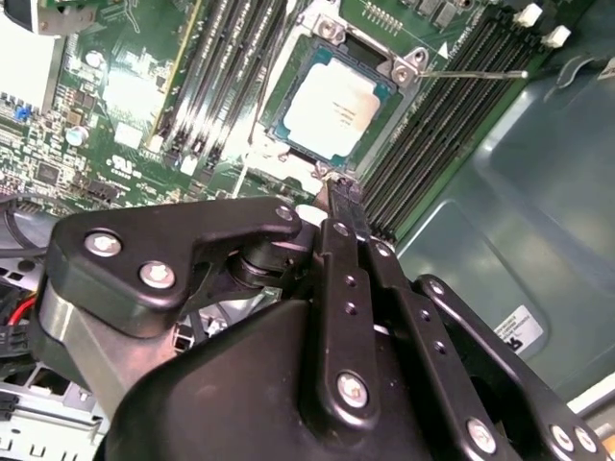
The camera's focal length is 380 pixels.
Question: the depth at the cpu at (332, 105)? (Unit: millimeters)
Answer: 205 millimeters

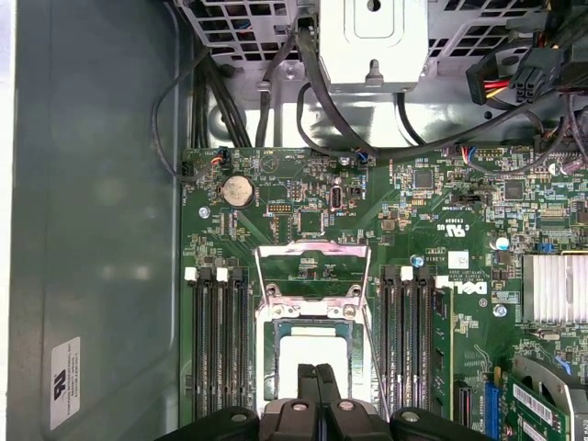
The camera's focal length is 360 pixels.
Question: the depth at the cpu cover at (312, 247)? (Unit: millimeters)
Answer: 236 millimeters

